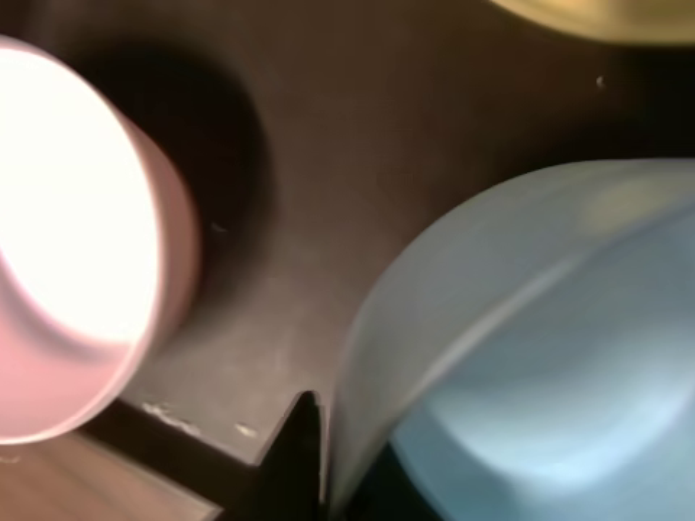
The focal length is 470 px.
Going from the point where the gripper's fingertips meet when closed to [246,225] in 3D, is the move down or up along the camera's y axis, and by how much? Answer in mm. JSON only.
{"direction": "up", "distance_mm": 47}

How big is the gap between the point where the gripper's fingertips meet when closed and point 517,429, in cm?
5.1

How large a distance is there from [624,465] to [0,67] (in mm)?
199

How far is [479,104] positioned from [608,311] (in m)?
0.08

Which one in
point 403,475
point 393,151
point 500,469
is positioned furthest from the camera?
point 393,151

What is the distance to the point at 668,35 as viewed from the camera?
14.2 cm

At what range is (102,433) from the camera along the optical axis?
0.608ft

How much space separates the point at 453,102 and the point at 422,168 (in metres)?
0.02

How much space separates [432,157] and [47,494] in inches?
8.38

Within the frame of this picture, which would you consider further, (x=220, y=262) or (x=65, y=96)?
(x=220, y=262)

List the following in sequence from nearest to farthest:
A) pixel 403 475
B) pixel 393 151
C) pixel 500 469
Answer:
pixel 403 475, pixel 500 469, pixel 393 151

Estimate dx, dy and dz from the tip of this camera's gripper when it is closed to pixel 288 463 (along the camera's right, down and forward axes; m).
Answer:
(-0.004, -0.005, -0.027)

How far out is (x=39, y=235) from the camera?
180 millimetres

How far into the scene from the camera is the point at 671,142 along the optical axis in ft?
0.48

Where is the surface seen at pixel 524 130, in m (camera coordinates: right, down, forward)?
(0.057, -0.042, 0.153)

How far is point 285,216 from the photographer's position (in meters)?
0.17

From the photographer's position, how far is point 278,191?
0.550 ft

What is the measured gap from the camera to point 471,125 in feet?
0.51

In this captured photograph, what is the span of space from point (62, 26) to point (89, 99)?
6.9cm

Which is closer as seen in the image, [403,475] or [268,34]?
[403,475]

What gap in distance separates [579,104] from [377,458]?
0.13 meters

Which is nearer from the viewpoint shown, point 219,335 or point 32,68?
point 32,68

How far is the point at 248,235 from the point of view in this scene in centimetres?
17.0

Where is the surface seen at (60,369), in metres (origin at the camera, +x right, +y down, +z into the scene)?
(-0.110, 0.042, 0.174)

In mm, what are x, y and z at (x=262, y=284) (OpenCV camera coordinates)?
(-31, 9, 171)

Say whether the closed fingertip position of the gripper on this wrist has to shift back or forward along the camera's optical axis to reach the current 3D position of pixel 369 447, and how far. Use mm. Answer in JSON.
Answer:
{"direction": "back", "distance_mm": 23}

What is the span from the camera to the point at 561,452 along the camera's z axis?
117 millimetres
